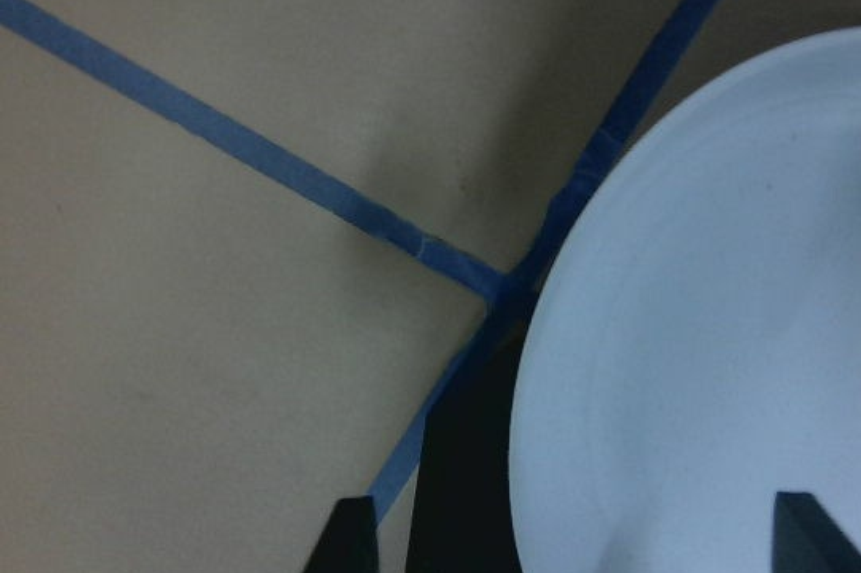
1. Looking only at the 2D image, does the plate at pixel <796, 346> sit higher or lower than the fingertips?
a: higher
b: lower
a: higher
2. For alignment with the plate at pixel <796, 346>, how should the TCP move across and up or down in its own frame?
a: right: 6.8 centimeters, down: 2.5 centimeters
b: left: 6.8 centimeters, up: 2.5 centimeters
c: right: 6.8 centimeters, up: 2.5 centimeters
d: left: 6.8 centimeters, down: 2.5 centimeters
c: right: 6.8 centimeters, up: 2.5 centimeters
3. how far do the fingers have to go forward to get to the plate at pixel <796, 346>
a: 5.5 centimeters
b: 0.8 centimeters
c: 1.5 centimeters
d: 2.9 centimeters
a: 5.5 centimeters
